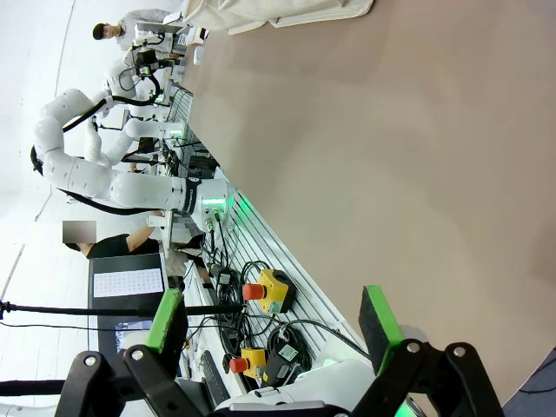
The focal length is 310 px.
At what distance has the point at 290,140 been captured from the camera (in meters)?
0.445

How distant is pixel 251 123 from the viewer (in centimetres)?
57.7

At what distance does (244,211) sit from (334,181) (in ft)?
2.015

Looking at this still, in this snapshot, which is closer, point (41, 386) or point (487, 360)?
point (487, 360)

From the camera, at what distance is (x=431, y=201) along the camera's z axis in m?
0.239

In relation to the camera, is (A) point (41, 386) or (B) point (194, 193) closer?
(A) point (41, 386)

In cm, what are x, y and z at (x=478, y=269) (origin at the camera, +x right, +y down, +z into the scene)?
(14.6, 4.0, 19.7)

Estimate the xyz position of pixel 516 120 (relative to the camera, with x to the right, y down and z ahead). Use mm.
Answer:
(167, -67, 171)

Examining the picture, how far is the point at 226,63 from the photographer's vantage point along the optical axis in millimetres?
770

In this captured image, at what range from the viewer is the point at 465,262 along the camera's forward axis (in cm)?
20.8

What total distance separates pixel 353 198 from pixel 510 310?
0.640 ft

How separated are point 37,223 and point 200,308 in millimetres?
4611

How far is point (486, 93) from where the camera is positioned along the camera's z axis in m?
0.190

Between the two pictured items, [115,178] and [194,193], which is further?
[194,193]

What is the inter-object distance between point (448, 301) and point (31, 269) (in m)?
4.478

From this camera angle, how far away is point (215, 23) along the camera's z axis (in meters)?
0.589

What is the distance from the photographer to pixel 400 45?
265 mm

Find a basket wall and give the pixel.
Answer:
(278, 10)
